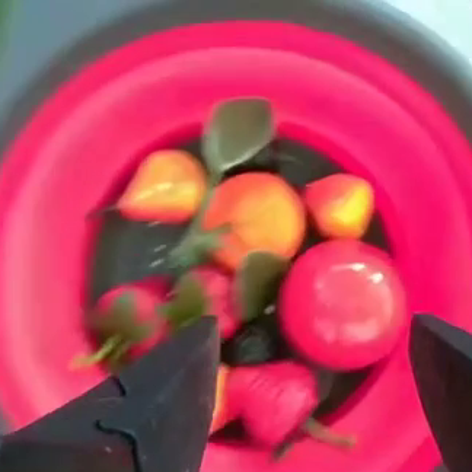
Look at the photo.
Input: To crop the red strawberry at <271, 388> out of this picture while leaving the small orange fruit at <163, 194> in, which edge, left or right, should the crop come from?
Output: right
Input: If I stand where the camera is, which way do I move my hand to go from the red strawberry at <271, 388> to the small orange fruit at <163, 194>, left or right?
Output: left
